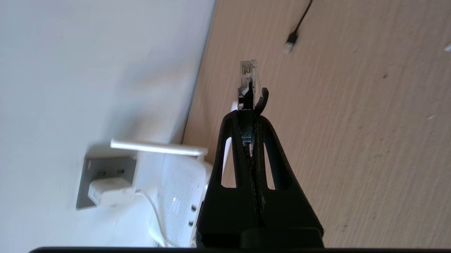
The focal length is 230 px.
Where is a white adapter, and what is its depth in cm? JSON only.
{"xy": [111, 190], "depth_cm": 36.8}
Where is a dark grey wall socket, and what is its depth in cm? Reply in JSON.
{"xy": [108, 167], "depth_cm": 39.1}
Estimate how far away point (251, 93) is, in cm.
11.8
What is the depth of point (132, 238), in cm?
47.2
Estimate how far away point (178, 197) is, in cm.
45.5
